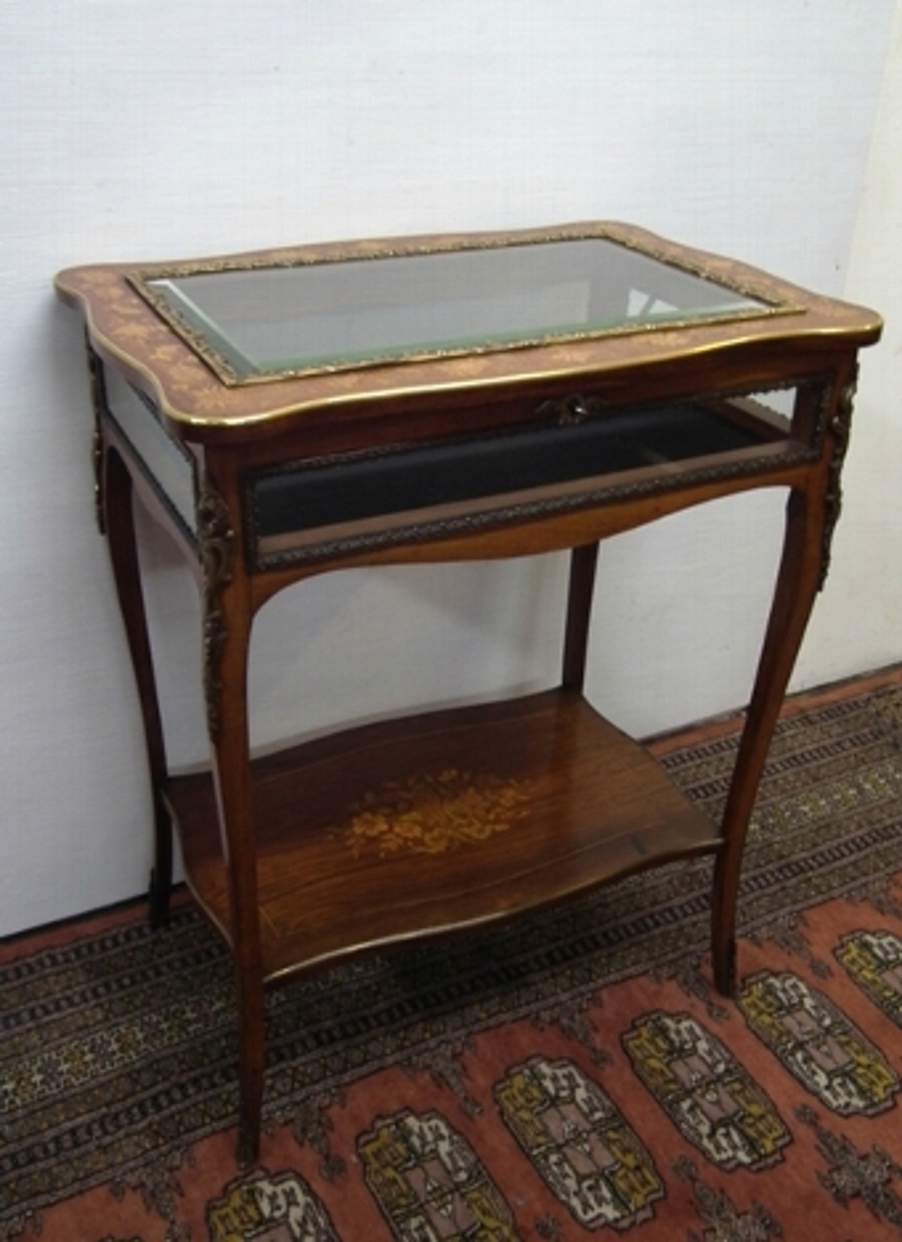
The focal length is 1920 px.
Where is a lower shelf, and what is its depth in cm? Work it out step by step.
Pixel: (439, 824)
Edge pixels: (189, 871), (672, 786)
Size in pixels = sqrt((672 - 189)^2 + (871 - 786)^2) = 490 px
True size: about 43.7 cm
Depth = focal length * true size / size in pixels = 1920 * 43.7 / 490 = 171.2 cm
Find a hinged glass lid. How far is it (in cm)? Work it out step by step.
Pixel: (428, 303)
Edge pixels: (163, 314), (789, 309)
Size in pixels = sqrt((789 - 163)^2 + (314 - 309)^2) = 626 px
True size: about 48.4 cm
Depth = focal length * true size / size in pixels = 1920 * 48.4 / 626 = 148.4 cm
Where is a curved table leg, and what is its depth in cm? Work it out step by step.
Pixel: (765, 717)
Edge pixels: (717, 983), (813, 489)
Size in pixels = sqrt((813 - 717)^2 + (983 - 489)^2) = 503 px
True size: about 41.8 cm
Depth = focal length * true size / size in pixels = 1920 * 41.8 / 503 = 159.6 cm
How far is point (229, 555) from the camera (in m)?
1.31
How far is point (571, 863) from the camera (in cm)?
166.7
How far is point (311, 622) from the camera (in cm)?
177.7
